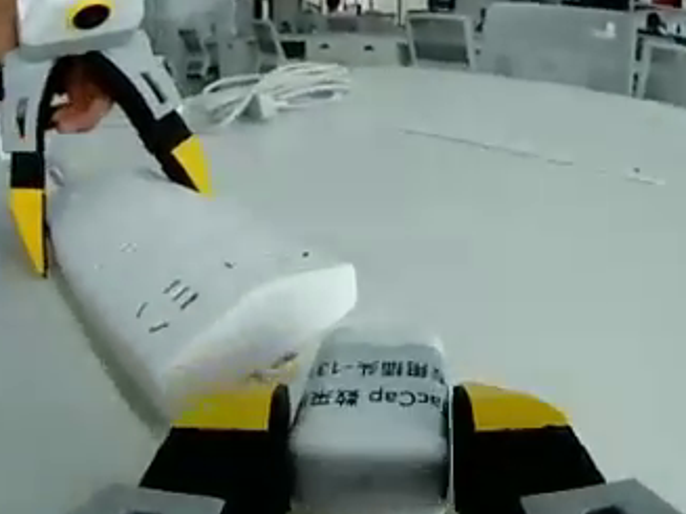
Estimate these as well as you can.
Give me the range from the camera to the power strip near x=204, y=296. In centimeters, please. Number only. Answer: 14.6
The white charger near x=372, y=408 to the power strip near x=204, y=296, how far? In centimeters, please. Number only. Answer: 7.5
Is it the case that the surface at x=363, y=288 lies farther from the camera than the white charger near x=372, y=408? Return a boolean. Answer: true
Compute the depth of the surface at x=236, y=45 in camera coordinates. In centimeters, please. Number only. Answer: 356.3
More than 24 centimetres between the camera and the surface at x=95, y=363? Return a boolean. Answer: false
